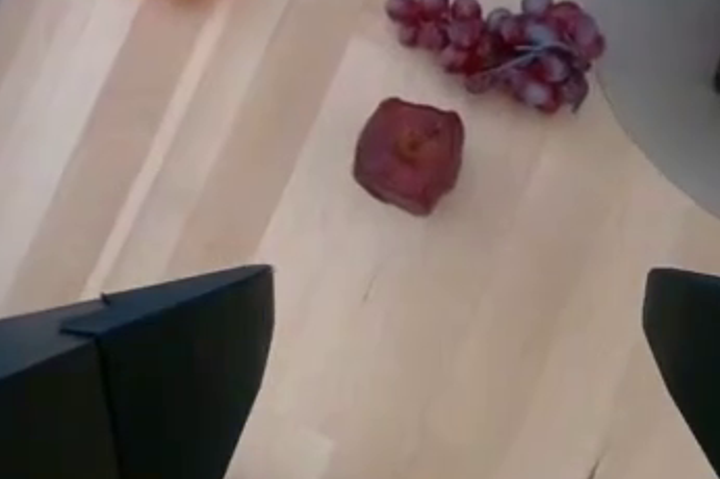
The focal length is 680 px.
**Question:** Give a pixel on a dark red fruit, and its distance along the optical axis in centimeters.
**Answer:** 410,153, 34.9 centimeters

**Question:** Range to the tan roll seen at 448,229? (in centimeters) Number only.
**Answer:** Not found.

